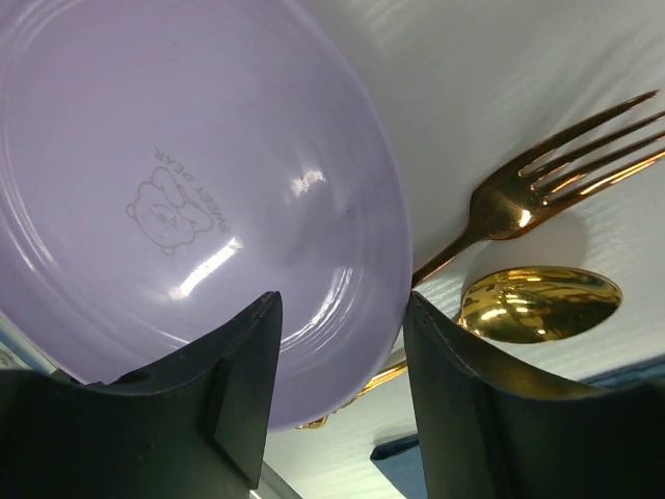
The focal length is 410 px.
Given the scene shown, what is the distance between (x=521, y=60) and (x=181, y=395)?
118 millimetres

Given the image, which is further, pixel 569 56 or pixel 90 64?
pixel 90 64

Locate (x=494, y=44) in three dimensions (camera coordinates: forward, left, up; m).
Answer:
(0.112, -0.044, 0.057)

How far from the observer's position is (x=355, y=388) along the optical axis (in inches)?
5.89

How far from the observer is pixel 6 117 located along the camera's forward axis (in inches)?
6.06

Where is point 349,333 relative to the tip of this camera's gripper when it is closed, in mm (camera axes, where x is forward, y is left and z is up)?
(4, -4, -12)

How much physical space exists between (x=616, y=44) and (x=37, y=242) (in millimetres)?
224

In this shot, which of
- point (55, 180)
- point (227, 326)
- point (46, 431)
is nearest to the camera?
point (46, 431)

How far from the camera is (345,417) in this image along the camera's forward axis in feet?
0.654

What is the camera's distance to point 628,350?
5.66 inches

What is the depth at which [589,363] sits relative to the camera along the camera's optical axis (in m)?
0.150

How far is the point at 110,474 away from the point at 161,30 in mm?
128

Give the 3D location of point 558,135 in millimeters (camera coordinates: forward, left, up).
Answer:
(118, -65, 34)

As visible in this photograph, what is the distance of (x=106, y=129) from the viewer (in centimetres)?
14.8

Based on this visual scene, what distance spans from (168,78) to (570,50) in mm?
122

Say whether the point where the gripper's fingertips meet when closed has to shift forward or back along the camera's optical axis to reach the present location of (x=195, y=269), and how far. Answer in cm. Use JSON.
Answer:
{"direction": "forward", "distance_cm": 1.9}

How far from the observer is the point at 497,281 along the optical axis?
0.133 meters

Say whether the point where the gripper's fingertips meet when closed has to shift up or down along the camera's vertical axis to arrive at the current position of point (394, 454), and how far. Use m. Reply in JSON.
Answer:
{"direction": "down", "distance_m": 0.082}

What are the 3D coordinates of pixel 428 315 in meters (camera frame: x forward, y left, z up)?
(0.116, -0.026, -0.019)

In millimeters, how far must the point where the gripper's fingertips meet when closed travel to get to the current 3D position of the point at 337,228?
28

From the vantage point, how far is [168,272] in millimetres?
173

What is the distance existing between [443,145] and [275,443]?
0.609 ft

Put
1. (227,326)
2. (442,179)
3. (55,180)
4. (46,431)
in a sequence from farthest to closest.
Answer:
1. (55,180)
2. (442,179)
3. (227,326)
4. (46,431)

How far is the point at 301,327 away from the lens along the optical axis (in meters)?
0.164

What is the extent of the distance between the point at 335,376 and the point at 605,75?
130 millimetres

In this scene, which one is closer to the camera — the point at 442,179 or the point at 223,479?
the point at 223,479

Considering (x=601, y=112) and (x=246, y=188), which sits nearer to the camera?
(x=601, y=112)
